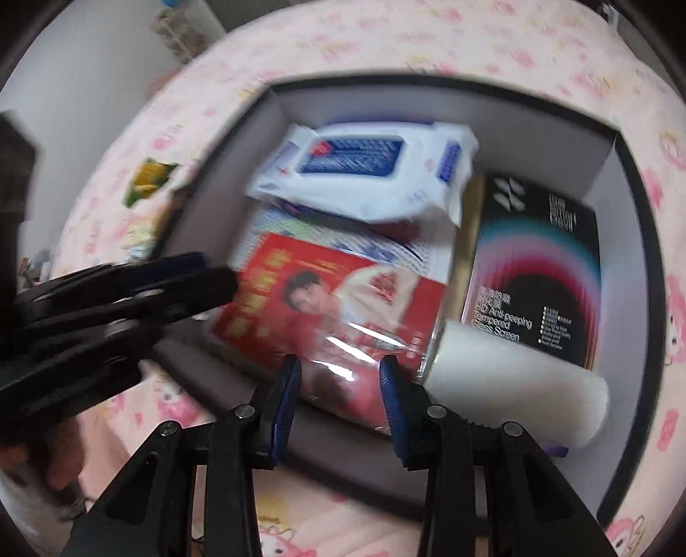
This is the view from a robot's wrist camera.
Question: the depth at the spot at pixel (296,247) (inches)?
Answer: 7 inches

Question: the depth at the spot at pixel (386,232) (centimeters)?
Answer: 17 centimeters

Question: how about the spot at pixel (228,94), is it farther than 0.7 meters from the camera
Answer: no

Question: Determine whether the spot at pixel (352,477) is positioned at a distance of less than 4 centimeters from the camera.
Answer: no

